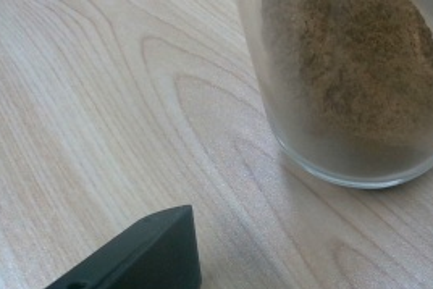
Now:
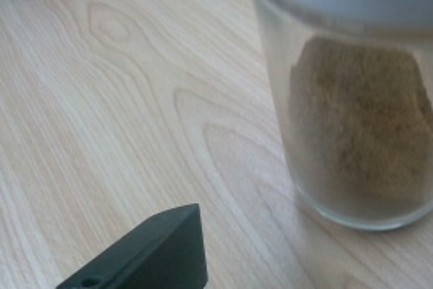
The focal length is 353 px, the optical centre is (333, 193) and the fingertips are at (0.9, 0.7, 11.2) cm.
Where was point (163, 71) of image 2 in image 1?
[129, 16]
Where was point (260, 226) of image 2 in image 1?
[238, 187]
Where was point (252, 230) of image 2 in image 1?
[229, 191]
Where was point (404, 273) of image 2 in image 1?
[403, 238]
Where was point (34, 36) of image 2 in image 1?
out of view
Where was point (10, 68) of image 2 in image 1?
out of view
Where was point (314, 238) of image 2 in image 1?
[299, 199]
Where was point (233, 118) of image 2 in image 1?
[209, 68]
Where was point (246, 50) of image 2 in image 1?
out of view
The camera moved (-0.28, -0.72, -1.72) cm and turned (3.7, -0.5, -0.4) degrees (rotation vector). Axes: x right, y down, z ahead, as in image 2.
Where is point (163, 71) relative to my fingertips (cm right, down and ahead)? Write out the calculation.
In image 1: (129, 16)
Lens distortion: small
With the camera's turn undone = (129, 16) rotated by (-3.7, 0.5, 0.4) degrees = (140, 43)
Shift in y = 43 - 71 = -28 px
Pixels from centre = 43 - 193 = -150 px
Depth = (focal length * move down - pixels from centre * move ahead) / shift = (353 * (-0.72) - (-150) * (-1.72)) / (-28) = (-254.16 - 258) / (-28) = -512.16 / (-28) = 18.3 cm
Right of the camera = (x - centre x) * depth / focal length = (163 - 333) * 18.3 / 353 = -8.8 cm
Down from the camera = (y - centre y) * depth / focal length = (71 - 193) * 18.3 / 353 = -6.3 cm
Offset = (right, down, depth) - fingertips = (-8.8, -6.3, 18.3) - (0.9, 0.7, 11.2) = (-9.7, -7.0, 7.1) cm
If I closed now, would that point be between the fingertips? no
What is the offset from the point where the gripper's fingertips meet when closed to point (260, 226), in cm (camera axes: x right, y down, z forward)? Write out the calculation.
In image 1: (238, 187)
Lens distortion: small
With the camera's turn undone = (238, 187) rotated by (-3.7, 0.5, 0.4) degrees = (241, 209)
Shift in x = 241 - 260 = -19 px
Pixels from centre = 241 - 333 = -92 px
Depth = (focal length * move right - pixels from centre * move ahead) / shift = (353 * (-0.28) - (-92) * (-1.72)) / (-19) = (-98.84 - 158.24) / (-19) = -257.08 / (-19) = 13.5 cm
Right of the camera = (x - centre x) * depth / focal length = (260 - 333) * 13.5 / 353 = -2.8 cm
Down from the camera = (y - centre y) * depth / focal length = (226 - 193) * 13.5 / 353 = 1.3 cm
Offset = (right, down, depth) - fingertips = (-2.8, 1.3, 13.5) - (0.9, 0.7, 11.2) = (-3.7, 0.6, 2.3) cm
If I closed now, would that point be between the fingertips? no
